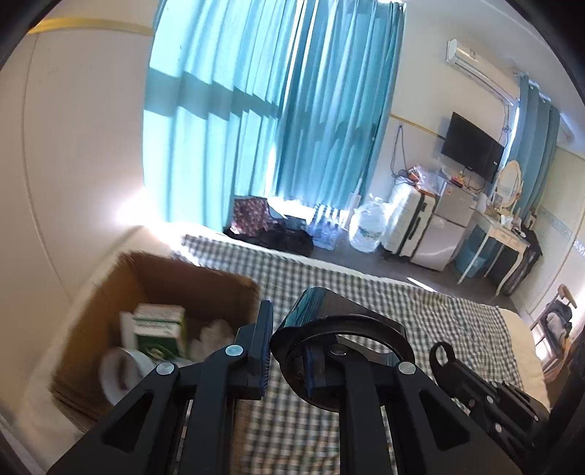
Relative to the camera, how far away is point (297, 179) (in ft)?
6.751

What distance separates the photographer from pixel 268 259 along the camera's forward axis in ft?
1.737

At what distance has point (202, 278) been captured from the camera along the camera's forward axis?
0.307 metres

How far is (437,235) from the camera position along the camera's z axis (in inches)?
61.23

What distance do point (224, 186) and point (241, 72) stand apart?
2.114 feet

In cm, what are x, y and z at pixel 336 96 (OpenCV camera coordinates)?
(44.4, -130.8, 154.9)

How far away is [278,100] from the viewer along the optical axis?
154.4 centimetres

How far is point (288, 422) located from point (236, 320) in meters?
0.190

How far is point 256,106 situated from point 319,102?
2.212 ft

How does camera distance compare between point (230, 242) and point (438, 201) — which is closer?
point (230, 242)

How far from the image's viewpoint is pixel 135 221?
51.2cm

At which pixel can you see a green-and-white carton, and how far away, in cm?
(157,325), 25.2 cm

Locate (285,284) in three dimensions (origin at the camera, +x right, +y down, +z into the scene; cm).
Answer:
(0.3, 7.3, 49.3)

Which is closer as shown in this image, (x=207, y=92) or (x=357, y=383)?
(x=357, y=383)

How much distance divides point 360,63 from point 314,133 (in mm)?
804

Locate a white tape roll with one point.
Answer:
(121, 369)

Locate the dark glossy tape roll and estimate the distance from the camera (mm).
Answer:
(340, 322), 89 mm

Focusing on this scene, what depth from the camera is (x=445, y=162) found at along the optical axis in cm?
151.1

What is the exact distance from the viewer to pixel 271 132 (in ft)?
5.545

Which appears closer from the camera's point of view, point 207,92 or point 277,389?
point 277,389
